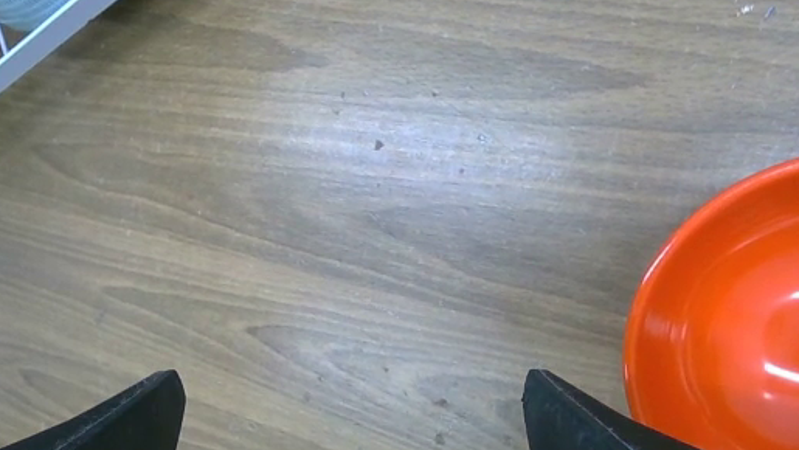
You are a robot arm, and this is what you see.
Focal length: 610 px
fingertip-to-orange bowl located at (745,357) lateral offset: 12.5cm to the right.
lens-to-orange bowl located at (745,357) distance: 19.3cm.
